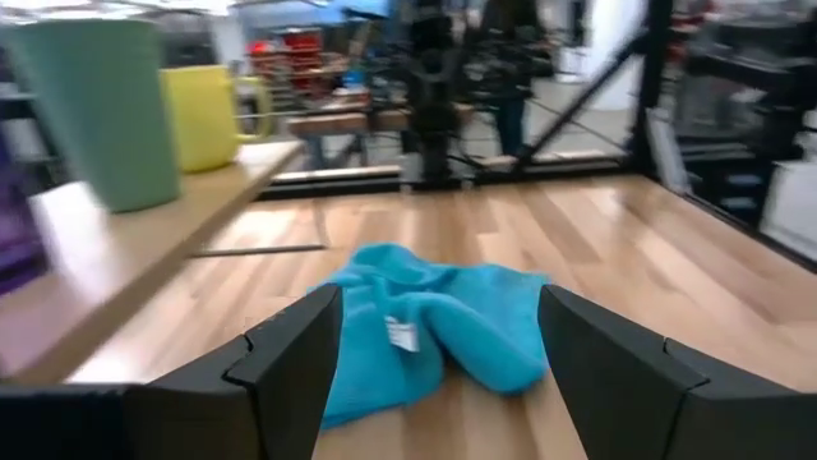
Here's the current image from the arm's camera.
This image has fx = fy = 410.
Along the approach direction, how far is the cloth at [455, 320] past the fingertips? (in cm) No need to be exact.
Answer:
17
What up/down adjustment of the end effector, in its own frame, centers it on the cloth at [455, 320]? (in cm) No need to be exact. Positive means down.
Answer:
11
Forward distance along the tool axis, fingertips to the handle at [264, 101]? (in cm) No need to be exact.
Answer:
33
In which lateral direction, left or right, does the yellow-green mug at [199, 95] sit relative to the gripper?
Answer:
left
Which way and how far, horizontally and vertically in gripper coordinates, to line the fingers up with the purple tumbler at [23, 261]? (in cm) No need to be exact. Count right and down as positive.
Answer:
-20, 3
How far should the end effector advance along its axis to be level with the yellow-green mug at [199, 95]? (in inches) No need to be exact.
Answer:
11
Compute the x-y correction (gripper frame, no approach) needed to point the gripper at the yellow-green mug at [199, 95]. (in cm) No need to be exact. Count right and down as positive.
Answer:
-20, -5
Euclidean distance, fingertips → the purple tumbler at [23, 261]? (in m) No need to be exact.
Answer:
0.22
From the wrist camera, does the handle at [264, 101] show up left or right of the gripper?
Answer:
left
